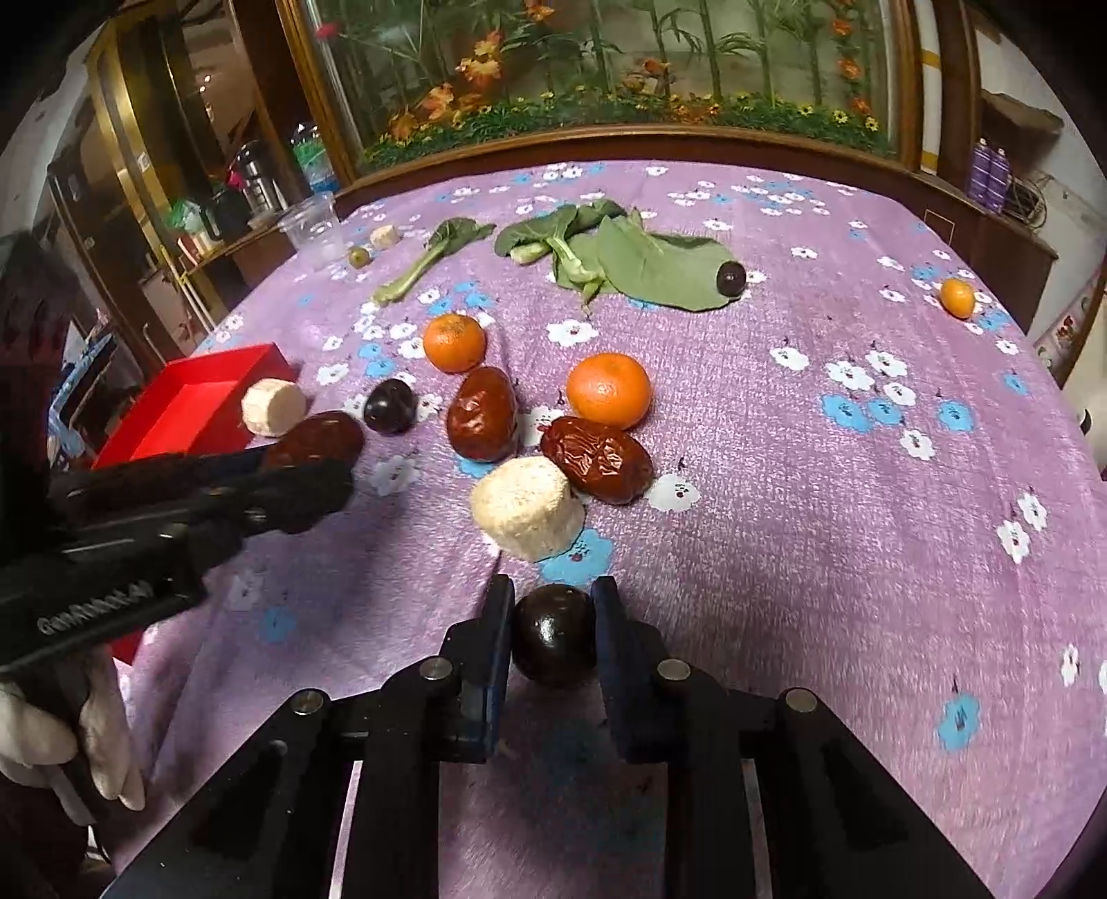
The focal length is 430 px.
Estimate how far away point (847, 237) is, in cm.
27.2
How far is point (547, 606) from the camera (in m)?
0.109
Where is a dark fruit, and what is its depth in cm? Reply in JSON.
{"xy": [551, 619], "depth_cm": 10.6}
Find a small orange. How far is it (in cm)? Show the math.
Location: (609, 388)
Opposite edges: (569, 374), (650, 401)
Span in the image = sqrt((650 - 569)**2 + (401 - 374)**2) = 85 px
True span ~ 3.4 cm
Depth = focal length * true span / span in the image = 430 * 3.4 / 85 = 17.2 cm
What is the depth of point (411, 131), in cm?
96.8
